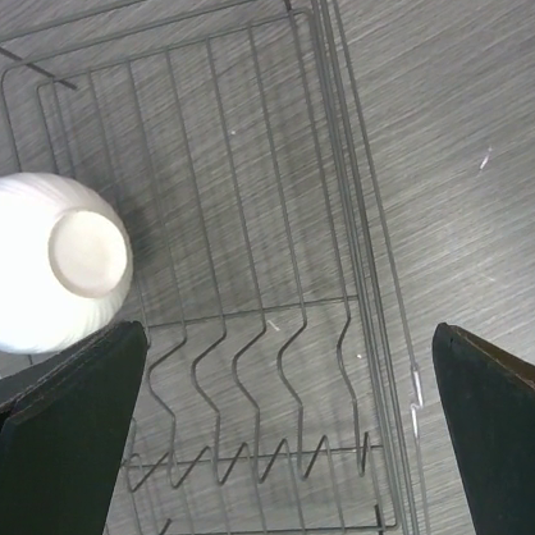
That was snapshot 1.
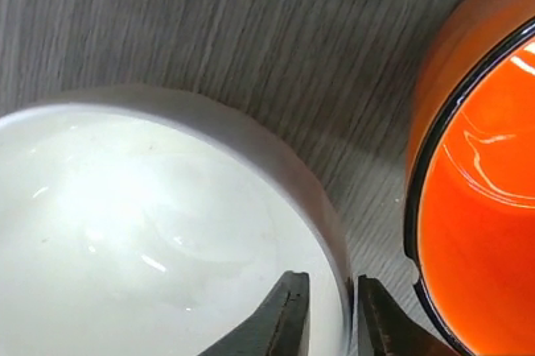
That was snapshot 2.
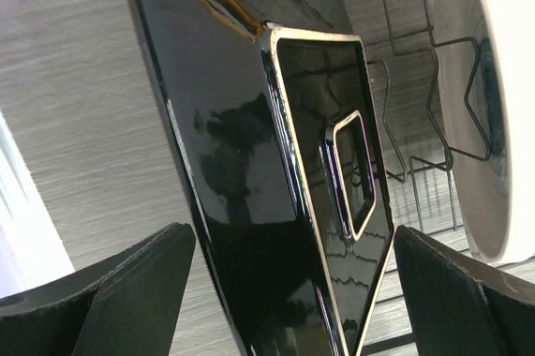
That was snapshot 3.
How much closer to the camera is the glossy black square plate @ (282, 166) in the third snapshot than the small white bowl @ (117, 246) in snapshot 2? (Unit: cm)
6.0 cm

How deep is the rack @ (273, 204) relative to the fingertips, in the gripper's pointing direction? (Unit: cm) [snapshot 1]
18.9 cm

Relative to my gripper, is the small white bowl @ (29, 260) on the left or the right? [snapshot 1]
Left

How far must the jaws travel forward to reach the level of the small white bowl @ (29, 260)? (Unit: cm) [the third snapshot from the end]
9.9 cm

